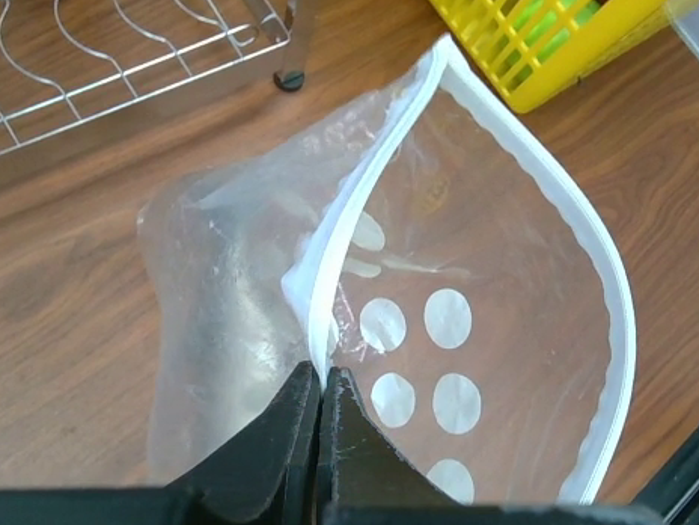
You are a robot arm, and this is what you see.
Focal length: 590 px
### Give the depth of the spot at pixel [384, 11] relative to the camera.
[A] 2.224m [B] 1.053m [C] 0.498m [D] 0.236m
C

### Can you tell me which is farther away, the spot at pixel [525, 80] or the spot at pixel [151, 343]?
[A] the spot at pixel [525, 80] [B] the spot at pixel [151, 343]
A

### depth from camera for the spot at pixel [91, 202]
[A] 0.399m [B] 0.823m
A

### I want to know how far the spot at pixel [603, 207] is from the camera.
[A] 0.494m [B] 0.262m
A

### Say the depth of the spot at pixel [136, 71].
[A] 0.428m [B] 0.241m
A

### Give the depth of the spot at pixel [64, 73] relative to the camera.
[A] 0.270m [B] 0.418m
B

